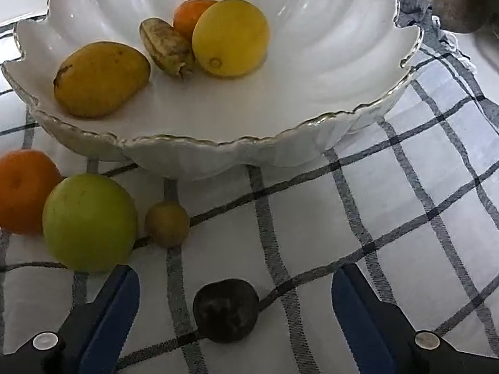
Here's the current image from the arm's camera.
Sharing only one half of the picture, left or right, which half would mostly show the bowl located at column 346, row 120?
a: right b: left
a
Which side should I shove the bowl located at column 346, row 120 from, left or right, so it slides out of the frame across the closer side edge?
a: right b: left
b
